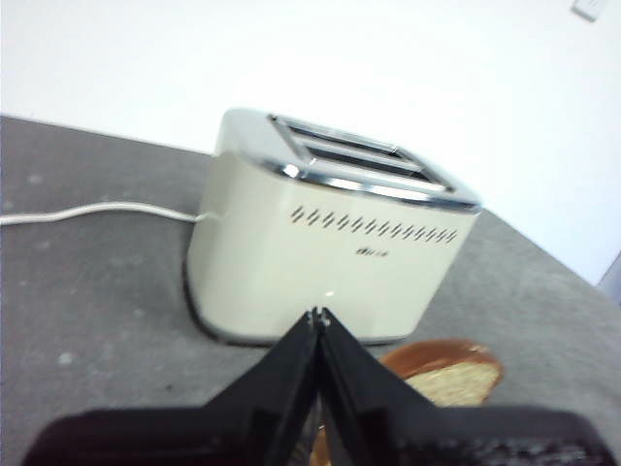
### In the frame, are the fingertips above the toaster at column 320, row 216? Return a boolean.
False.

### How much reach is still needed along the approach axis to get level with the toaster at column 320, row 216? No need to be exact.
Roughly 21 centimetres.

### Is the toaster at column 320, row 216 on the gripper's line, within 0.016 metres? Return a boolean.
False

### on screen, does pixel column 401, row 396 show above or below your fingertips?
Below.

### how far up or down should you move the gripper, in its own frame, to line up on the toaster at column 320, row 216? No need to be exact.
Down by 4 centimetres.

